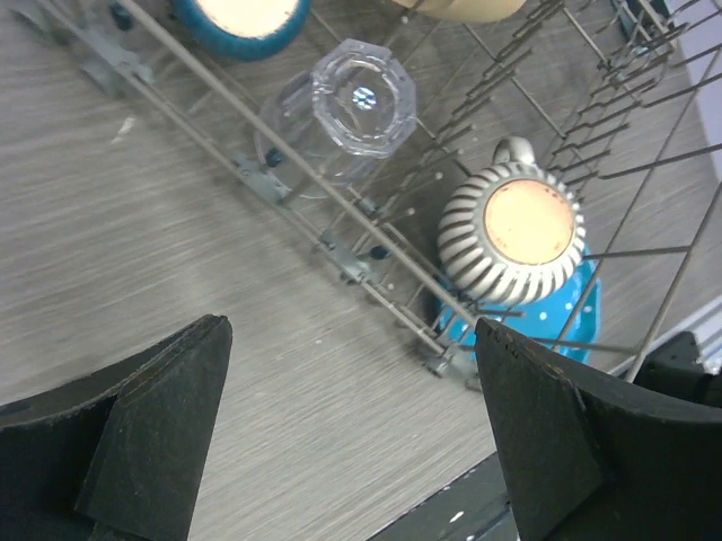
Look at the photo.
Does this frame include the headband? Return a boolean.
false

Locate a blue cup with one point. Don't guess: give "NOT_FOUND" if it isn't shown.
(x=243, y=34)

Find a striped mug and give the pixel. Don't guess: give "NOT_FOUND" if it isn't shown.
(x=496, y=265)

